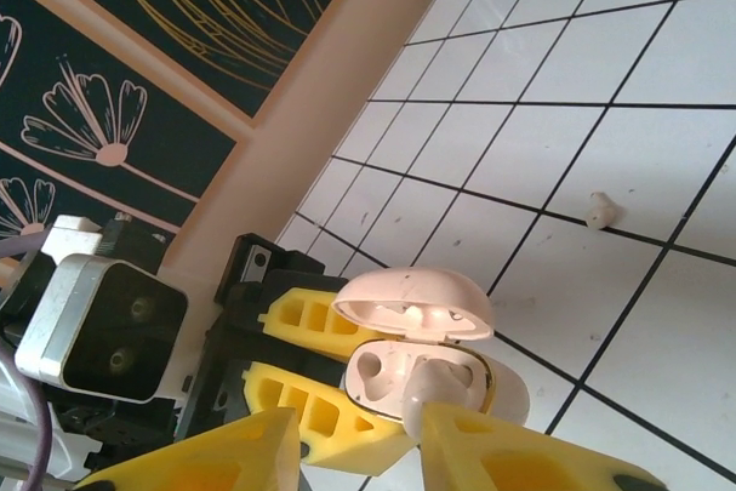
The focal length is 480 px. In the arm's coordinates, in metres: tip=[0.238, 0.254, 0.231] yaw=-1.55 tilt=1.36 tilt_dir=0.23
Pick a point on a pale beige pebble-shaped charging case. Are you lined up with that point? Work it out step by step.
Pale beige pebble-shaped charging case: at (428, 350)
Spot straight below the gripper: below the picture
Error right in the picture: about -0.003 m
Error up in the picture: about 0.036 m
Picture right, in the arm's axes = (cos(yaw), sin(yaw)) = (cos(-1.55), sin(-1.55)) = (0.021, -1.000)
Picture up, in the arm's axes = (-sin(yaw), cos(yaw)) = (1.000, 0.021)
Move = error right * picture right + error up * picture up = -0.003 * (0.021, -1.000) + 0.036 * (1.000, 0.021) = (0.036, 0.004) m
New position = tip + move = (0.238, 0.254) + (0.036, 0.004) = (0.274, 0.258) m
Length of the move = sqrt(0.036^2 + 0.004^2) = 0.036 m
Lined up (within 0.02 m)? 0.036 >= 0.02, so no
